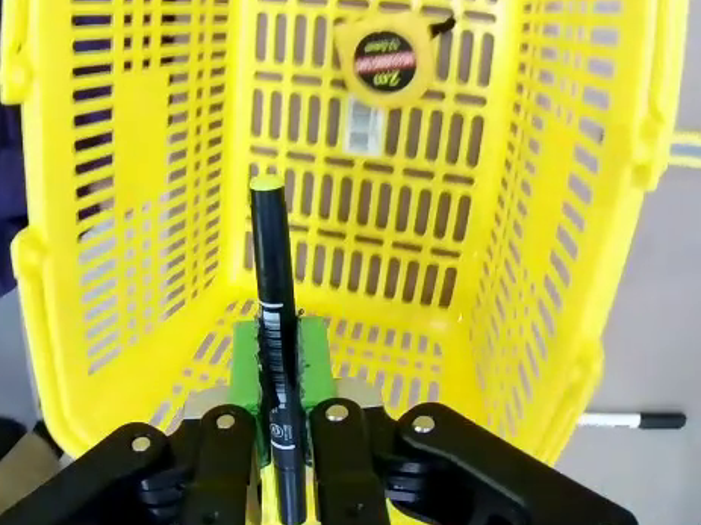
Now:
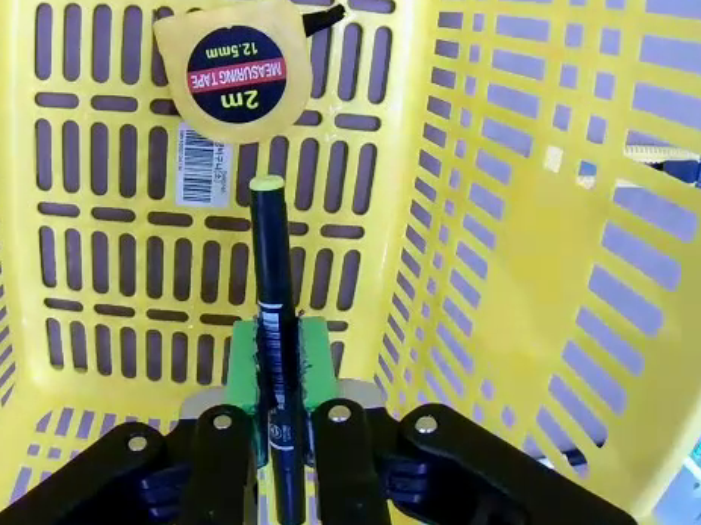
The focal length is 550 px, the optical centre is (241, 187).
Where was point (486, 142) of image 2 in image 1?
[538, 107]
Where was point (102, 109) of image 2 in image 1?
[297, 84]
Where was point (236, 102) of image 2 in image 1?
[383, 81]
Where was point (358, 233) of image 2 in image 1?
[469, 181]
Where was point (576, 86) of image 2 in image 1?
[571, 63]
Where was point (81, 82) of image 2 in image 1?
[285, 65]
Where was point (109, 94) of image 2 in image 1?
[303, 74]
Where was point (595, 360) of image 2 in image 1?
[573, 230]
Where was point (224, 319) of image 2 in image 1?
[370, 241]
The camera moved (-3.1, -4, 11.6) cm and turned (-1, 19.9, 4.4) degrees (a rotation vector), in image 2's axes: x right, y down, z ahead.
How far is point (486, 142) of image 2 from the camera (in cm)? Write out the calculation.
In image 1: (538, 107)
Lens distortion: too large to triangulate
Depth ~ 18.2 cm
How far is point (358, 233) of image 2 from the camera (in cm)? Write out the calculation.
In image 1: (469, 181)
Lens distortion: too large to triangulate
Depth ~ 26.2 cm
